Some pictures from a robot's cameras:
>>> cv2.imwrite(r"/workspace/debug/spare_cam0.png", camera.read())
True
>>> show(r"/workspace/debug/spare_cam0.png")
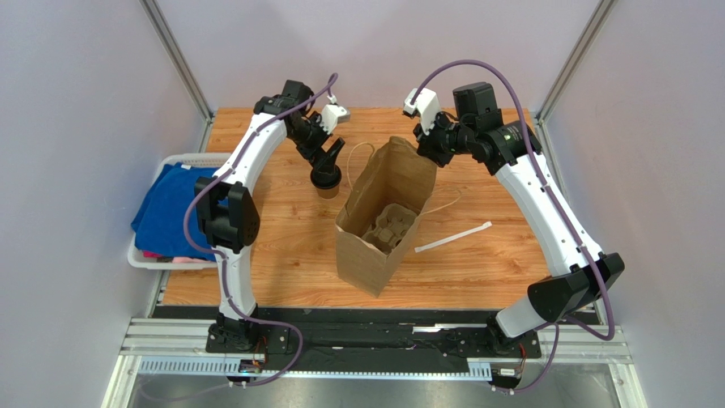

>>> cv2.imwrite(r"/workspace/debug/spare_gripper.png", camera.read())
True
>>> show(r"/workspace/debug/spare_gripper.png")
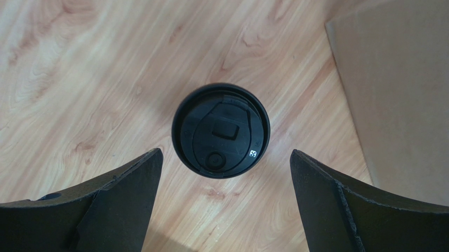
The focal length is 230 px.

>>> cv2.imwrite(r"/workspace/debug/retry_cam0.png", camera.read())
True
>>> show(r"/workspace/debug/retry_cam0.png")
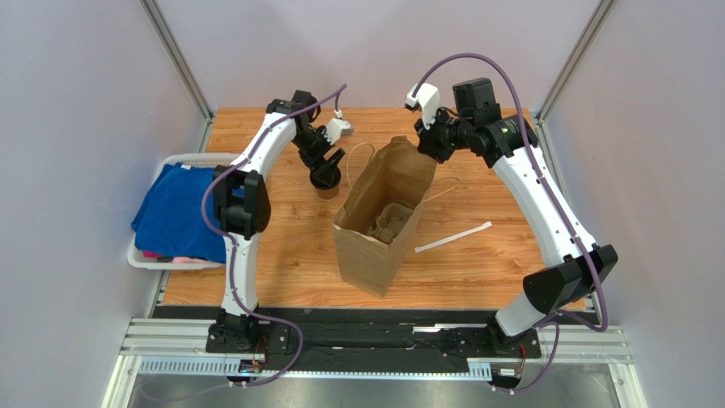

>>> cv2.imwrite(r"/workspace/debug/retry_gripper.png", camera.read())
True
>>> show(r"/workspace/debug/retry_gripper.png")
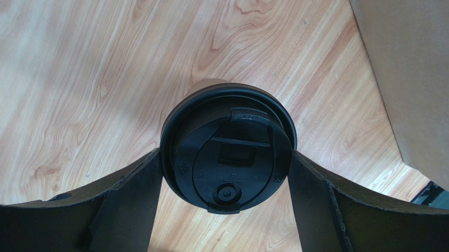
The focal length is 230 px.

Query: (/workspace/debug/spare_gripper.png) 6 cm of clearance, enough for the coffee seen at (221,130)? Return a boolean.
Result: false
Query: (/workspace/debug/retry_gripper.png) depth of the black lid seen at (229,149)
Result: By my estimate, the black lid seen at (229,149) is 12.5 cm from the camera.
